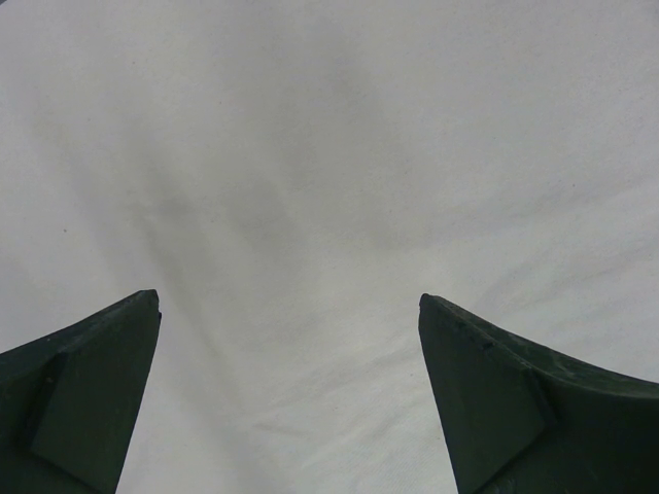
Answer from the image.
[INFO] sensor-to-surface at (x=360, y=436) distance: 0.282 m
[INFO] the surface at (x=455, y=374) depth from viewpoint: 0.119 m
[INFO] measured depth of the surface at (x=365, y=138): 0.249 m
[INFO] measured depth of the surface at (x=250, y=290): 0.272 m
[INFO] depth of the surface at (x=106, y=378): 0.104 m
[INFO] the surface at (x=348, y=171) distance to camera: 0.254 m
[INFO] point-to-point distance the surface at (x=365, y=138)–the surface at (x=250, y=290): 0.113 m
